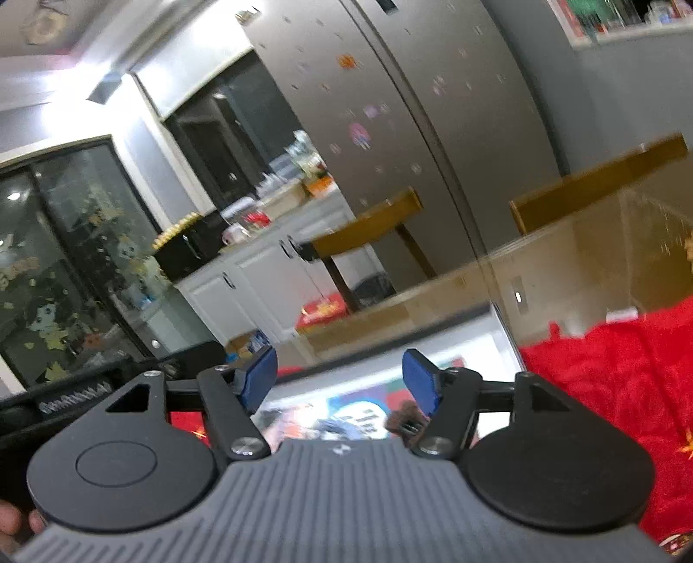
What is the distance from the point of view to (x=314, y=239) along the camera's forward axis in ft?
3.51

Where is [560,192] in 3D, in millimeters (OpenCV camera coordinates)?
(398, -152, 479)

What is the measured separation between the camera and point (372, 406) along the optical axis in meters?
0.30

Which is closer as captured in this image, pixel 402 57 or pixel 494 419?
pixel 494 419

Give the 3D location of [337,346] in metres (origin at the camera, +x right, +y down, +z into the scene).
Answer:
(-0.008, 0.106, 0.475)

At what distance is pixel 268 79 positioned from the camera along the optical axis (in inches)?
69.33

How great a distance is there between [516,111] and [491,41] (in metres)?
0.30

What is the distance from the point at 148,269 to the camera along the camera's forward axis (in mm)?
1981

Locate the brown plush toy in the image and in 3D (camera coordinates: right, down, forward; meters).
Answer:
(403, 417), at (0.046, 0.109, 0.226)

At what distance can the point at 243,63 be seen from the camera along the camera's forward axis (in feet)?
5.64

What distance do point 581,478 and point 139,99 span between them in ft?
8.76

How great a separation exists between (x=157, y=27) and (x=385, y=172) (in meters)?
1.94

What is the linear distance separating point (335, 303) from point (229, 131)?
1378mm

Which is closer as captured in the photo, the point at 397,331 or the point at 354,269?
the point at 397,331

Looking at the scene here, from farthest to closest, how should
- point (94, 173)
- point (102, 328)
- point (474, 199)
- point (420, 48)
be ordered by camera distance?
point (94, 173), point (102, 328), point (474, 199), point (420, 48)

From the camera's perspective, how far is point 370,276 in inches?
70.69

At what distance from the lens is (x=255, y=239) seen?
1779mm

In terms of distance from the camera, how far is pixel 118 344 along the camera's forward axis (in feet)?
5.08

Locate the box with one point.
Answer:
[485, 342]
